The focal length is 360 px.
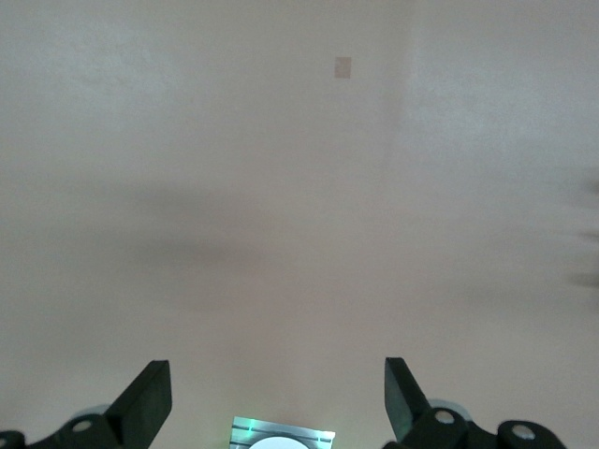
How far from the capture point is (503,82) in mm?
532

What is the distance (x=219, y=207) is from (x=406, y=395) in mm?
515

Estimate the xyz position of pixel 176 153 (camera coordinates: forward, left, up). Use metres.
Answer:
(0.579, 0.202, 0.120)

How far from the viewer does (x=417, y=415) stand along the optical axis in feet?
0.37

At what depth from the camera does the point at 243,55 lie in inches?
21.27

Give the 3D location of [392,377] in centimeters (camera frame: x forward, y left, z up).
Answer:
(13.4, -3.3, -5.5)

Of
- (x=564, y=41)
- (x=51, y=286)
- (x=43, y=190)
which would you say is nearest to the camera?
(x=564, y=41)

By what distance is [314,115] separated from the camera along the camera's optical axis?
1.822 feet

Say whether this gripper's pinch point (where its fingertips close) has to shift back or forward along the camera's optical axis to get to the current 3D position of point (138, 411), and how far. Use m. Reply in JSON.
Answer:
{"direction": "back", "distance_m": 0.043}

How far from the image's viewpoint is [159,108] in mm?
563

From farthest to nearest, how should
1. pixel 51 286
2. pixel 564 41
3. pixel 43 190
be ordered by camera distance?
1. pixel 51 286
2. pixel 43 190
3. pixel 564 41

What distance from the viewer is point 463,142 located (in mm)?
555

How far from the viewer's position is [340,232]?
0.60 metres

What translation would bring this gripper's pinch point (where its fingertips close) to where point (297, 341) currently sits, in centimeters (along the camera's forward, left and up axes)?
(48.2, -0.1, -14.0)

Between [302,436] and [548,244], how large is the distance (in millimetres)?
558

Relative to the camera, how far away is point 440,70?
20.96 inches

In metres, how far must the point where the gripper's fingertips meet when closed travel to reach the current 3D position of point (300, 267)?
0.45

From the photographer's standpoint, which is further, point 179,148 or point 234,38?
point 179,148

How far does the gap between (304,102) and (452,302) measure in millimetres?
411

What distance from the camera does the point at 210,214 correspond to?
0.60 meters

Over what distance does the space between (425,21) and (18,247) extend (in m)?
0.76

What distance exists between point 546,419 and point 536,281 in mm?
274

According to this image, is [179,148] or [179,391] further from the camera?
[179,391]

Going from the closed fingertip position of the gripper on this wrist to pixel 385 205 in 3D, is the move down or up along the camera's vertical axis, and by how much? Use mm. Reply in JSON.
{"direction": "up", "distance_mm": 100}

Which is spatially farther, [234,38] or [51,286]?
[51,286]

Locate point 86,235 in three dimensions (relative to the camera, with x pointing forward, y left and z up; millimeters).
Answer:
(618, 370, -11)

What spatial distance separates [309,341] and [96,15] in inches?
24.39
